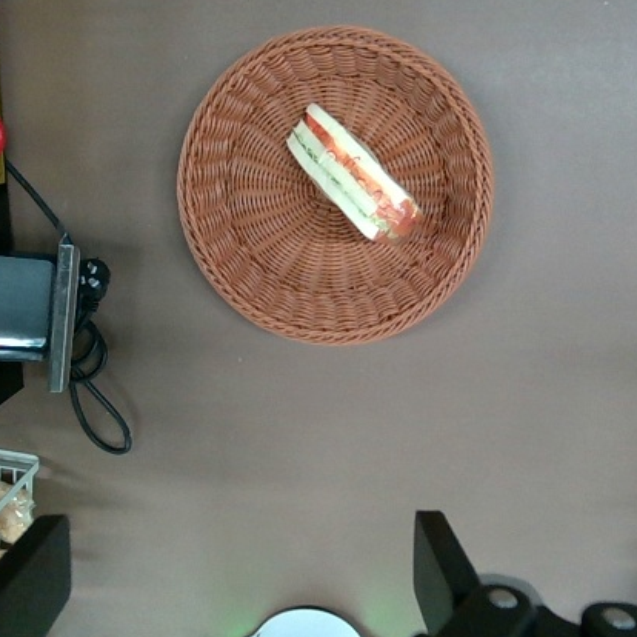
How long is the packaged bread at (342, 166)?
5.6 in, roughly.
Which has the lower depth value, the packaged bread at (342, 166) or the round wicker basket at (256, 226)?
That's the packaged bread.
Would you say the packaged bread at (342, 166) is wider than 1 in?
Yep.
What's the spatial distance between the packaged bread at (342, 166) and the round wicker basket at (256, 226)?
Straight line: 5.3 in.
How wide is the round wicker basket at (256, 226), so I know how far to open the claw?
11.4 in or so.
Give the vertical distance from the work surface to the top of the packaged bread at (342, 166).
Its top is 5.0 in up.
